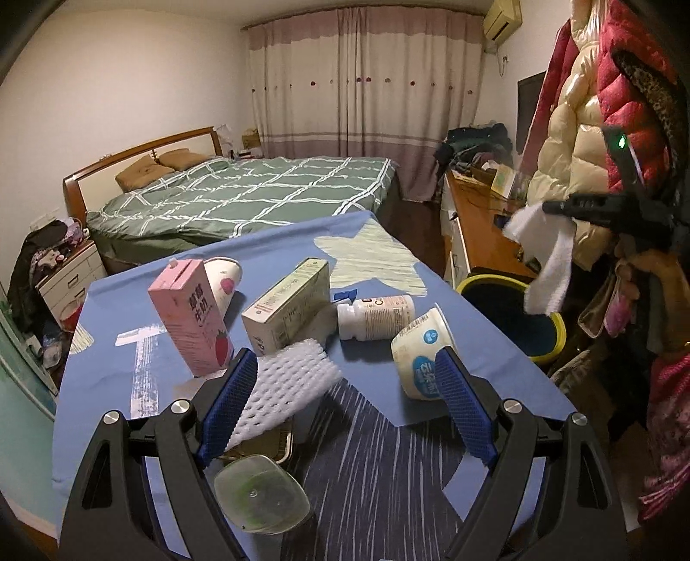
Distance of the white bottle at (374, 316) from the lens?
Answer:
274 mm
closer to camera: the pink milk carton at (189, 316) or the paper cup at (225, 281)?
Answer:
the pink milk carton
What's the length of the vector from point (387, 246) to the cream box at (286, 304)?
Answer:
289 mm
How far is the wooden dresser at (479, 224) from the blue tablecloth at (380, 264)?
Answer:
833 mm
For this image, determine the depth of the bin at (556, 341).
Answer:
343 mm
nearer the camera? point (163, 362) or the foil tray at (267, 444)
Answer:
the foil tray at (267, 444)
